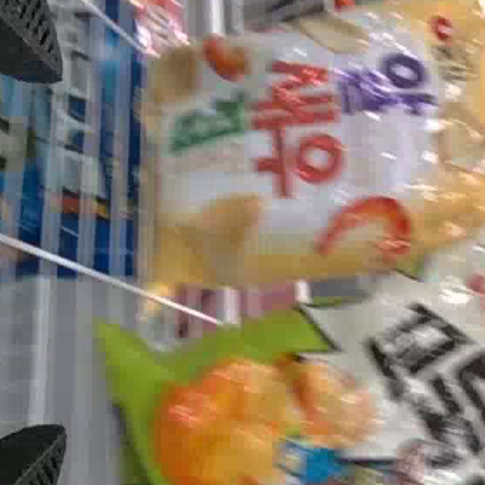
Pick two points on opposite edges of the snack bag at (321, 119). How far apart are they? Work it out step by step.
Real size ~ 15.0 cm
Opposite edges: (303, 20), (349, 273)
Size in pixels = sqrt((349 - 303)**2 + (273 - 20)**2) = 257 px
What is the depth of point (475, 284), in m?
0.34
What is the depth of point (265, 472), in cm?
29.9
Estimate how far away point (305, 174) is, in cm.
36.1
